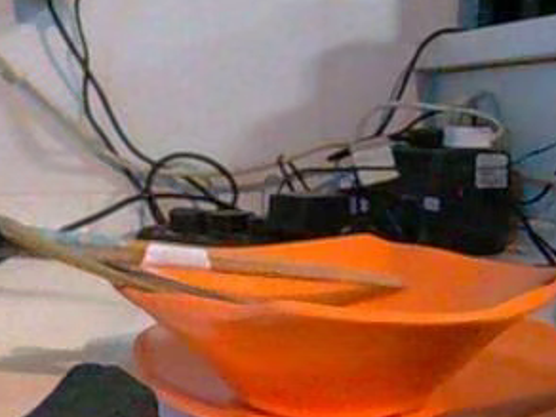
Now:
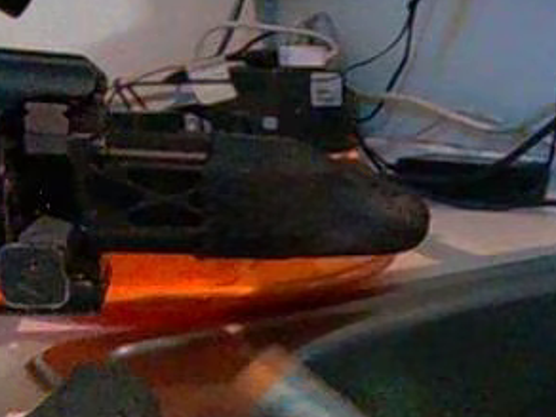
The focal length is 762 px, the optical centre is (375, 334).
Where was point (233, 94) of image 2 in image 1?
[395, 174]
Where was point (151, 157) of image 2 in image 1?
moved
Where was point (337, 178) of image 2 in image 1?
moved
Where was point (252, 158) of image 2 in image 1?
moved
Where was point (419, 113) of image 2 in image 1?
out of view
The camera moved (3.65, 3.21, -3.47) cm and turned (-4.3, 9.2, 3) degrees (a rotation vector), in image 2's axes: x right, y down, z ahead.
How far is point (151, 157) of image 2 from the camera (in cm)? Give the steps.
Match in image 1: it moved, so can't triangulate
Depth: about 17.5 cm
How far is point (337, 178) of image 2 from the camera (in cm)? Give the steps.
Match in image 1: it moved, so can't triangulate
Depth: about 18.6 cm
